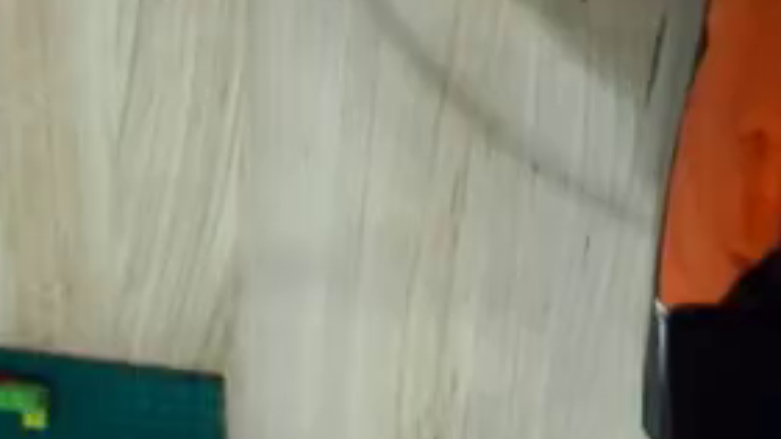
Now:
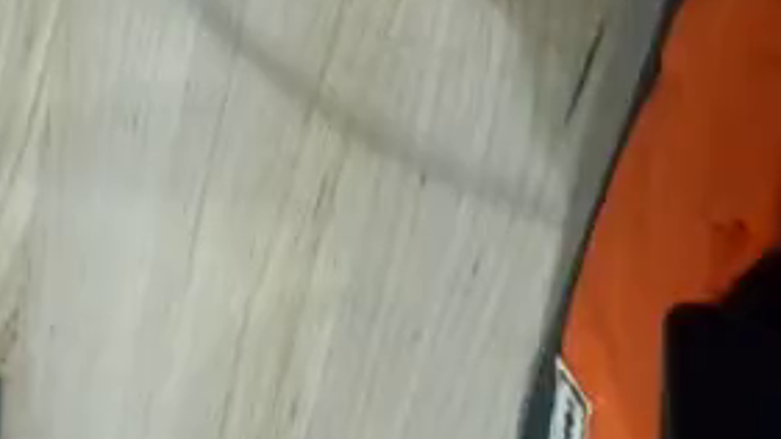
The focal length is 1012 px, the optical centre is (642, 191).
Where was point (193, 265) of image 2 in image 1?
[361, 264]
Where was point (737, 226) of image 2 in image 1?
[763, 134]
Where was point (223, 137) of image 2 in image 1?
[374, 153]
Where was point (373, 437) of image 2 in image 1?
[522, 403]
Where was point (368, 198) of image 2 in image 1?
[492, 190]
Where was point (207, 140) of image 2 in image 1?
[361, 157]
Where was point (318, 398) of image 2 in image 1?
[472, 371]
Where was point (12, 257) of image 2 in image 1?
[224, 272]
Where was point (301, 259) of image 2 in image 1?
[445, 249]
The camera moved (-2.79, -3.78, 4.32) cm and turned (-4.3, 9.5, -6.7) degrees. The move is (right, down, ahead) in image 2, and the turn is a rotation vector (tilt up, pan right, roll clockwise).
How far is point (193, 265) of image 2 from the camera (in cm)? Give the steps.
Match in image 1: (361, 264)
Lens distortion: small
Without the rotation = (361, 264) rotated by (4.3, -9.5, 6.7) degrees = (168, 145)
Shift in y = 145 - 265 = -120 px
Pixels from centre = 145 - 191 = -46 px
Depth = (focal length × move down - pixels from centre × move ahead) / shift = (1012 × (-3.78) - (-46) × 4.32) / (-120) = (-3825.36 - (-198.72)) / (-120) = -3626.64 / (-120) = 30.2 cm
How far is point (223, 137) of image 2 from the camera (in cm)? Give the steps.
Match in image 1: (374, 153)
Lens distortion: small
Without the rotation = (374, 153) rotated by (4.3, -9.5, 6.7) degrees = (194, 28)
Shift in y = 28 - 137 = -109 px
Pixels from centre = 28 - 191 = -163 px
Depth = (focal length × move down - pixels from centre × move ahead) / shift = (1012 × (-3.78) - (-163) × 4.32) / (-109) = (-3825.36 - (-704.16)) / (-109) = -3121.2 / (-109) = 28.6 cm
